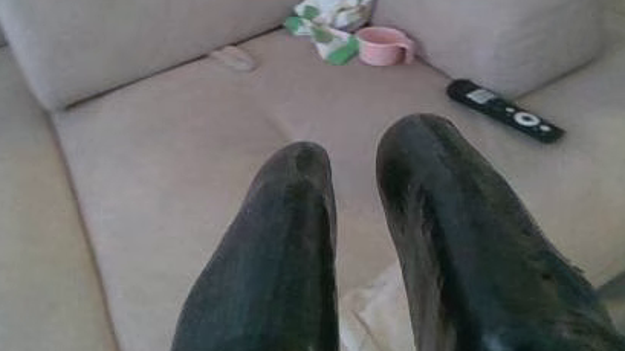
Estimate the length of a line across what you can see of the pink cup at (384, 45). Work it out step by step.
True size ≈ 8.3 cm
Edges: (359, 45), (413, 45)
Size in pixels = 413 - 359 = 54 px
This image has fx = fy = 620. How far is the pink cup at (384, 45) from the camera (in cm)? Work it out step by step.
Depth = focal length × true size / size in pixels = 620 × 8.3 / 54 = 95.3 cm
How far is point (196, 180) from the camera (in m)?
0.835
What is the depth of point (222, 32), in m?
1.097
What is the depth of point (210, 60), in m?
1.081
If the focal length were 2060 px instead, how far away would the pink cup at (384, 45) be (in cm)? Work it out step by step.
Depth = focal length × true size / size in pixels = 2060 × 8.3 / 54 = 316.6 cm
